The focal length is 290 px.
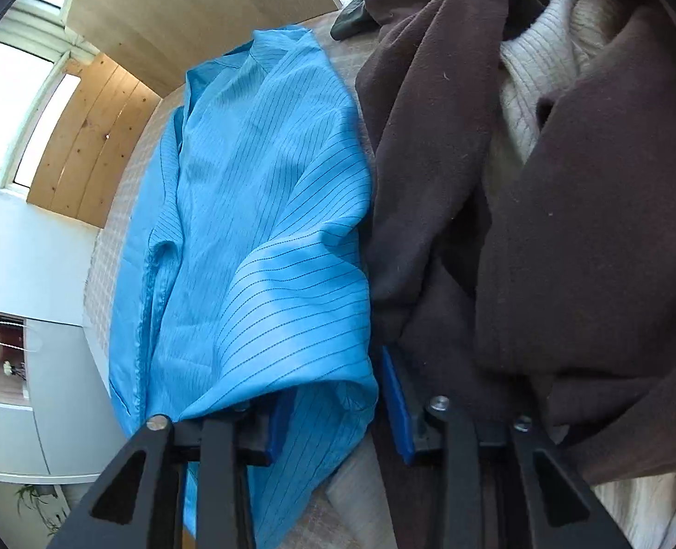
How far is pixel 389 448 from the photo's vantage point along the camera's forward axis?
11.9 centimetres

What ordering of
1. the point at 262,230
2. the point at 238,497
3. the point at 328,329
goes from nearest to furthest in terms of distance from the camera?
the point at 238,497 < the point at 328,329 < the point at 262,230

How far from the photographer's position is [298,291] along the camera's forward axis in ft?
0.334

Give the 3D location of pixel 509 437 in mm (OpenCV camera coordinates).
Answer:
(48, 46, 59)

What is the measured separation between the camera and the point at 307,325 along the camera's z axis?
9.0 cm

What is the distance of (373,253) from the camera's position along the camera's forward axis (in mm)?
133

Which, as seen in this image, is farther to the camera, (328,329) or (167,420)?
(328,329)

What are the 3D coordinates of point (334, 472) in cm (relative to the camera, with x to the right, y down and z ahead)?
(-0.2, 11.6, 13.8)

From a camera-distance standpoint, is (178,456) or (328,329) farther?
(328,329)

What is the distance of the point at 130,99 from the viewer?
1.647 feet

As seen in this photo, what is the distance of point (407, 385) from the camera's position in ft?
0.289

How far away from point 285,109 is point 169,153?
0.209 meters

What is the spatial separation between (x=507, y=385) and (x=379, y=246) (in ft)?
0.279

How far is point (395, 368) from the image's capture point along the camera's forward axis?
100 millimetres

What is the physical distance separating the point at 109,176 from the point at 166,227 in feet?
1.816

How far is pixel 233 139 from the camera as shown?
0.787 ft

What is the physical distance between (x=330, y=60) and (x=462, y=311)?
0.806 ft

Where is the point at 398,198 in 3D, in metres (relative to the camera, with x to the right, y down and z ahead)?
(0.027, -0.034, 0.122)

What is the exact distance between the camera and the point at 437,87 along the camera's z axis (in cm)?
9.0

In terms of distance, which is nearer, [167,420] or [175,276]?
[167,420]

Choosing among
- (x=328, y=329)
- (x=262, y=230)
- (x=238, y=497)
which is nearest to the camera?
(x=238, y=497)

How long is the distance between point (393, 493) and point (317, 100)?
265 millimetres

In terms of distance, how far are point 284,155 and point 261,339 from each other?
155mm
